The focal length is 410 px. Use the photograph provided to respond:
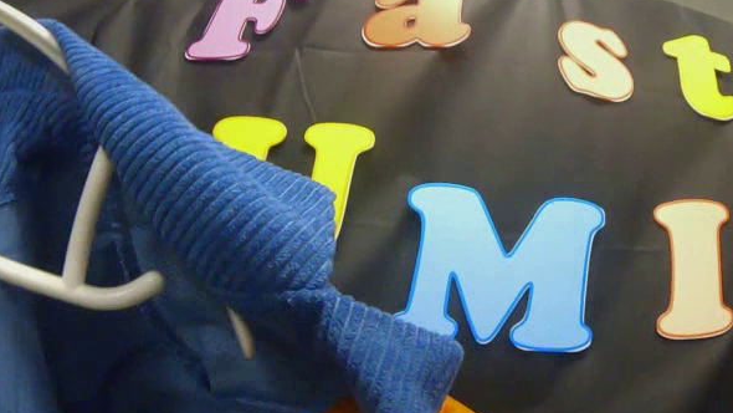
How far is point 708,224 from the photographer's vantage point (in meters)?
0.554

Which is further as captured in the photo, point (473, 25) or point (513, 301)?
point (473, 25)

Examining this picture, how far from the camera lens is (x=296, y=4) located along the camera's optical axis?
0.864m

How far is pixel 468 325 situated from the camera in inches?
23.87

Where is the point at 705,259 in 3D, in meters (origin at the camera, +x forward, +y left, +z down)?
(0.538, -0.627, 0.117)

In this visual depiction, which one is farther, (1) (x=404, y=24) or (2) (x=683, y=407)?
(1) (x=404, y=24)

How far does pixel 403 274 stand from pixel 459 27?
1.997ft

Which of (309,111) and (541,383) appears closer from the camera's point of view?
(541,383)

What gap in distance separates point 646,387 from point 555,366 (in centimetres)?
19.4

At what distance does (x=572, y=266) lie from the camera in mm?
604

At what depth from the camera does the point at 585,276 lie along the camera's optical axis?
0.594 metres

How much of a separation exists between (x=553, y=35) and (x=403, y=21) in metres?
0.346

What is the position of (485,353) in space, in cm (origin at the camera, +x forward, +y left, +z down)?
(59.4, -19.1, 27.7)

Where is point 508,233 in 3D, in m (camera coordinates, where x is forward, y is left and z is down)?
(0.639, -0.239, 0.052)

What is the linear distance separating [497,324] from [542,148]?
1.198 feet

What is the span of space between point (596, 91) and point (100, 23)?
1326mm

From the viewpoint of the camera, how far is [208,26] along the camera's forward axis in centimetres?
87.2

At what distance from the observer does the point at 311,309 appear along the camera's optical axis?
4.17 inches

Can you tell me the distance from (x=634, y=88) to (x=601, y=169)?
0.253 m

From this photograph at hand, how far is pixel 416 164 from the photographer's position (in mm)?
701

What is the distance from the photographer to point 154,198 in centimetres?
9.9
